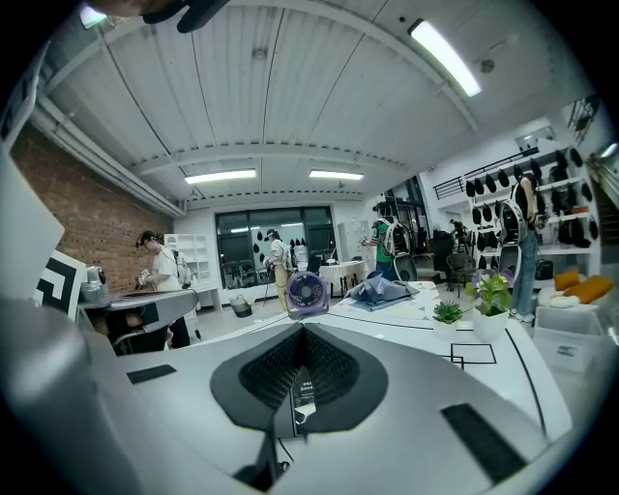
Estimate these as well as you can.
Question: Guess how far point x=255, y=218 is from the lens. Give it in m. Tell me briefly.
Answer: 4.22 meters, roughly.

Question: Guess how far point x=202, y=281 is from the lens. Give it in m. Tell me briefly.
Answer: 3.13 meters, roughly.

Question: Guess how far point x=195, y=284 is from the lens. Give it in m. Tell me briefly.
Answer: 2.92 meters, roughly.

Question: Guess how far point x=355, y=189 is from the lens. Give it in m. Tell me briefly.
Answer: 4.38 meters, roughly.

Question: Guess how far point x=420, y=256 is from the lens. Give it in m. Tell me briefly.
Answer: 4.33 meters, roughly.

